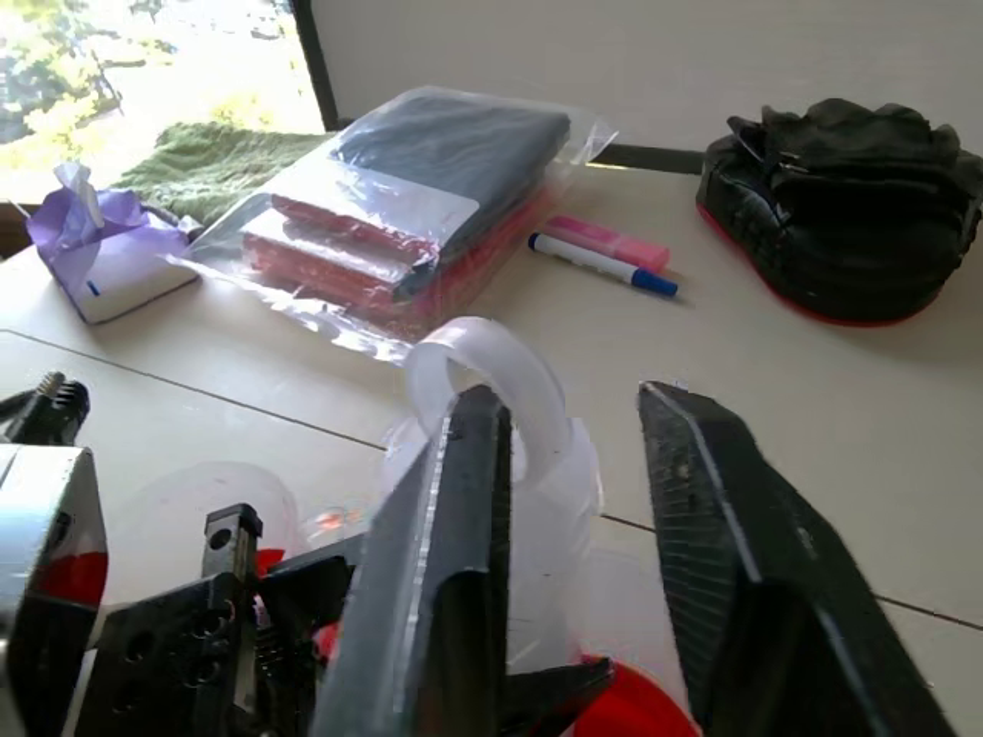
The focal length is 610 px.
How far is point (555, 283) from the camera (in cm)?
43.9
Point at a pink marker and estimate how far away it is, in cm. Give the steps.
Pixel: (625, 249)
Edges: (546, 222), (667, 262)
Span in pixels = √((667 - 546)² + (262 - 222)²) = 127 px
Physical span ≈ 9.8 cm
Depth = focal length × physical span / span in pixels = 610 × 9.8 / 127 = 47.1 cm
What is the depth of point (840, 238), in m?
0.353
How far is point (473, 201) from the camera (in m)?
0.425
